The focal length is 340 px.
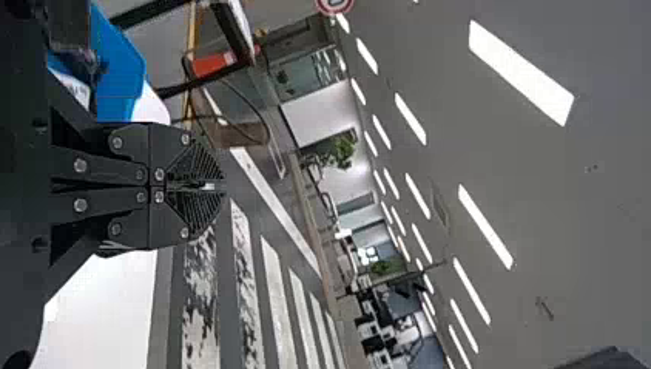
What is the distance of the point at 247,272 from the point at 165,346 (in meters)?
1.496

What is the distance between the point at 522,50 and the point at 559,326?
2874 millimetres

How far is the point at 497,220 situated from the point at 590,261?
4.719 ft

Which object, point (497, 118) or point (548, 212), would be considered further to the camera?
point (497, 118)

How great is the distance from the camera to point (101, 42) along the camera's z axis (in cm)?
61.4

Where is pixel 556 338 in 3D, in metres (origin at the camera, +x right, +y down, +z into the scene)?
(2.540, 1.703, 3.622)

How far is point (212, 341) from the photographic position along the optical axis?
6.894ft

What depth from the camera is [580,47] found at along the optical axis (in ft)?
6.635

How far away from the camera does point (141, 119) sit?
0.740 metres

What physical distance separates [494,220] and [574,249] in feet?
4.467

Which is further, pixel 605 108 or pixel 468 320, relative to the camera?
pixel 468 320

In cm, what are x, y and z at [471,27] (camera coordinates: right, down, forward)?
(133.0, -143.8, 301.4)

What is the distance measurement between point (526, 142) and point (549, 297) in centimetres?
174.4

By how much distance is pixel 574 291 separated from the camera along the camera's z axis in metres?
2.989

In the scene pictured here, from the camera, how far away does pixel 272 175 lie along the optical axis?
19.752 ft

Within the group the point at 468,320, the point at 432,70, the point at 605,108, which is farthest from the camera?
the point at 468,320

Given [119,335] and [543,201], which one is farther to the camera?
[543,201]

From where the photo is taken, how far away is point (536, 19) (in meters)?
2.317

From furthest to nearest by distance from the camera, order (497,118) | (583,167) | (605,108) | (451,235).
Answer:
1. (451,235)
2. (497,118)
3. (583,167)
4. (605,108)

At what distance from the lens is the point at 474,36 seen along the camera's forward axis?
3030 mm

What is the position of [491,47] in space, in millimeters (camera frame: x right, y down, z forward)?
(1423, -1181, 2833)

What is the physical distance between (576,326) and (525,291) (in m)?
0.834

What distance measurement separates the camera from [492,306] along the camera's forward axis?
17.358 feet
